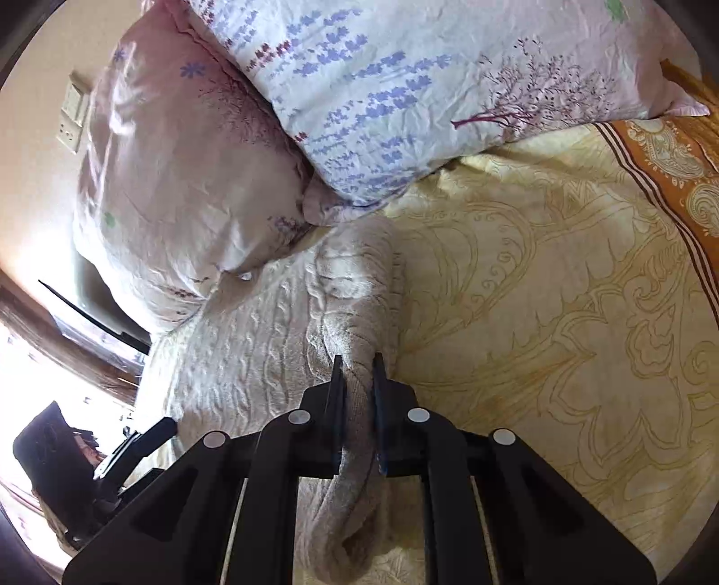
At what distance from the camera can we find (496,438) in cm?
6.3

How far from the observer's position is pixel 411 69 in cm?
13.6

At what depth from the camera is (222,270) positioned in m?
0.318

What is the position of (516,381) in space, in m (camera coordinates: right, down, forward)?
(0.077, 0.044, 0.115)

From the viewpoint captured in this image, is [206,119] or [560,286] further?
[206,119]

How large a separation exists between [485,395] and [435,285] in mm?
78

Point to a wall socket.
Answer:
(72, 117)

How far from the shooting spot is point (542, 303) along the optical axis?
4.92 inches

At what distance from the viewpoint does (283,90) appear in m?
0.174

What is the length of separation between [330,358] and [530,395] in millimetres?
99

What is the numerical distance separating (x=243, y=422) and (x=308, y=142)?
0.226 m

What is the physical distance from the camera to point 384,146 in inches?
7.86

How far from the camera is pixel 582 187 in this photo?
127mm

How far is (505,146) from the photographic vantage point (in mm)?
182

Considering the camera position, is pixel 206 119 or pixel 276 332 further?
pixel 206 119

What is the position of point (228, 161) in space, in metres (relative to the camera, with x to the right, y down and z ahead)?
(-0.126, -0.126, 0.226)

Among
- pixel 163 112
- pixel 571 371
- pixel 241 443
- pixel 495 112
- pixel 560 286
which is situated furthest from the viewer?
pixel 163 112

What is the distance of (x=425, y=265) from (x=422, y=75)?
0.434 feet
